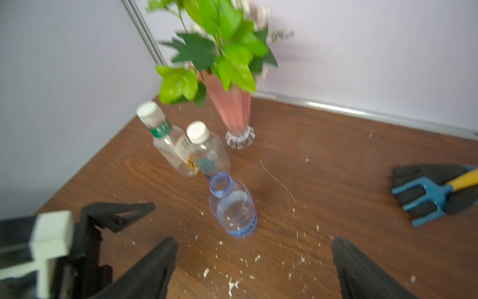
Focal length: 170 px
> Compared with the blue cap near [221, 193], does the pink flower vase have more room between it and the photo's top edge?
No.
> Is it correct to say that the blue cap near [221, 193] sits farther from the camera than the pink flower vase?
No.
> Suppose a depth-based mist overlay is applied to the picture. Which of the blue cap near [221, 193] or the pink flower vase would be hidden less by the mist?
The blue cap.
